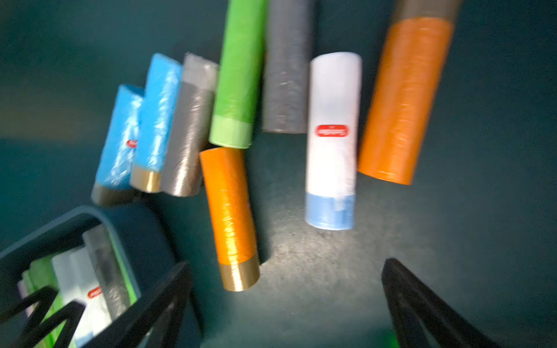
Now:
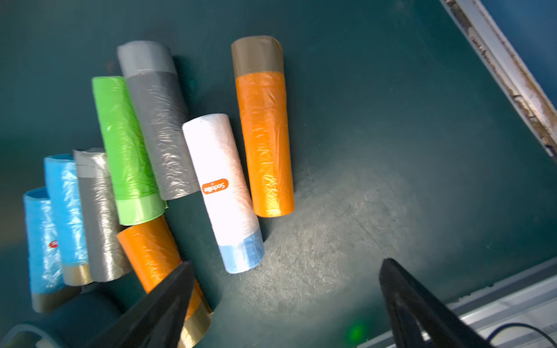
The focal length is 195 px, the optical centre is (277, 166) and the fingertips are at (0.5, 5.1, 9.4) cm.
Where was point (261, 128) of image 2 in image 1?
[414, 81]
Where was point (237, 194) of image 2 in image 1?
[352, 147]
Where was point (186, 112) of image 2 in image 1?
[313, 48]
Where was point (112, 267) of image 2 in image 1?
[183, 183]
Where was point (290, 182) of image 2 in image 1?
[417, 151]
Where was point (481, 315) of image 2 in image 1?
out of view
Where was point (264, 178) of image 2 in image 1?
[397, 137]
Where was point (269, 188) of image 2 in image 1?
[400, 150]
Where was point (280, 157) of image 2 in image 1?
[420, 119]
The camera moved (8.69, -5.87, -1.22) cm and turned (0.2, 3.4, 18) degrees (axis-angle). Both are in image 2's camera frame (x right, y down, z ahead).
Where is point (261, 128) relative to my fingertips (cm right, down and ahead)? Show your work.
Match in image 1: (414, 81)
Lens distortion: small
With the camera's turn undone = (414, 81) rotated by (-0.2, -3.4, -18) degrees = (366, 50)
Shift in x = 366 - 261 = 105 px
Pixels from centre = 366 - 277 = 89 px
Depth = (focal length * move right - pixels from centre * move ahead) / shift = (195 * 8.69 - 89 * (-1.22)) / 105 = (1694.55 - (-108.58)) / 105 = 1803.13 / 105 = 17.2 cm
Right of the camera: about -1.4 cm
Down from the camera: about -3.1 cm
Offset = (right, down, depth) - fingertips = (-1.4, -3.1, 17.2) - (0.5, 5.1, 9.4) = (-1.9, -8.2, 7.8) cm
Is that point where the fingertips would close? no
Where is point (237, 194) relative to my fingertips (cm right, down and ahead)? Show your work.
Match in image 1: (352, 147)
Lens distortion: small
With the camera's turn undone = (352, 147) rotated by (-0.2, -3.4, -18) degrees = (330, 128)
Shift in x = 330 - 237 = 93 px
Pixels from centre = 330 - 277 = 53 px
Depth = (focal length * move right - pixels from centre * move ahead) / shift = (195 * 8.69 - 53 * (-1.22)) / 93 = (1694.55 - (-64.66)) / 93 = 1759.21 / 93 = 18.9 cm
Right of the camera: about -3.9 cm
Down from the camera: about 2.5 cm
Offset = (right, down, depth) - fingertips = (-3.9, 2.5, 18.9) - (0.5, 5.1, 9.4) = (-4.4, -2.6, 9.5) cm
Is that point where the fingertips would close? no
